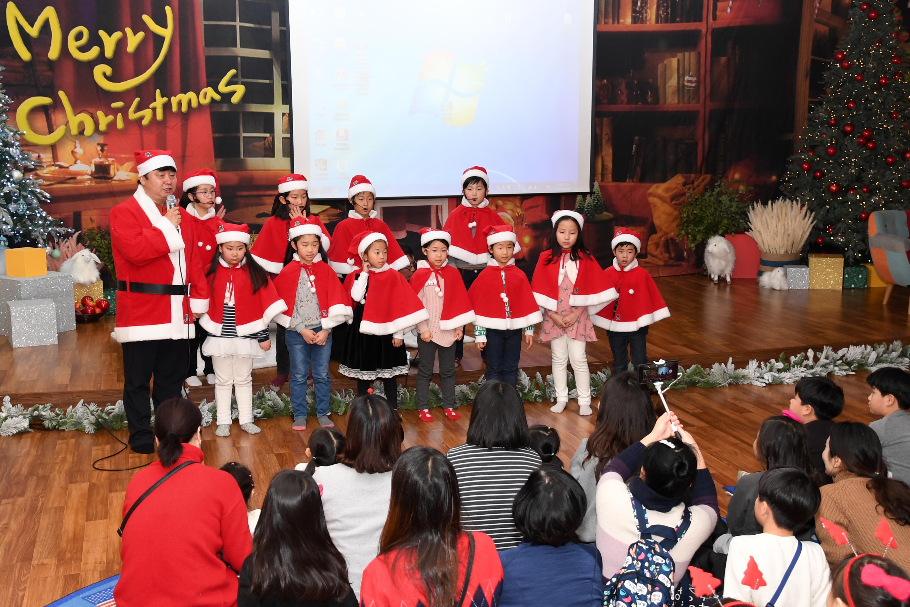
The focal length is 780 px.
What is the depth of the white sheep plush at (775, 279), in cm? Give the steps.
Opposite edges: (758, 280), (787, 280)
True span ≈ 29.5 cm
Apparent span = 787 − 758 = 29 px
Distance from the camera = focal length × true span ÷ apparent span = 780 × 29.5 ÷ 29 = 793.4 cm
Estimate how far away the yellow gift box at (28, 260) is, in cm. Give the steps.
Opposite edges: (5, 262), (46, 262)
True span ≈ 30.9 cm
Apparent span = 46 − 5 = 41 px
Distance from the camera = focal length × true span ÷ apparent span = 780 × 30.9 ÷ 41 = 587.9 cm
